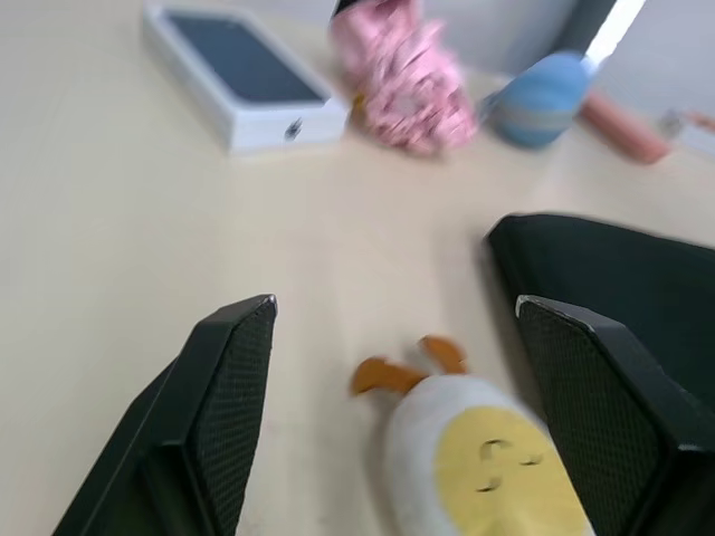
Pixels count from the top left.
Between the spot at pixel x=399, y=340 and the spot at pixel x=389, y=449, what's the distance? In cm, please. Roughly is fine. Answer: around 7cm
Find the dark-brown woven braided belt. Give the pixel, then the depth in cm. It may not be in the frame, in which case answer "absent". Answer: absent
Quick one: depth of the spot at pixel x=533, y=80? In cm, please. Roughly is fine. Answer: around 40cm
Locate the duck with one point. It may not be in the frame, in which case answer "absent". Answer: x=480, y=459
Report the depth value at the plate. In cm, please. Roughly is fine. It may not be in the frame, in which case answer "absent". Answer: absent
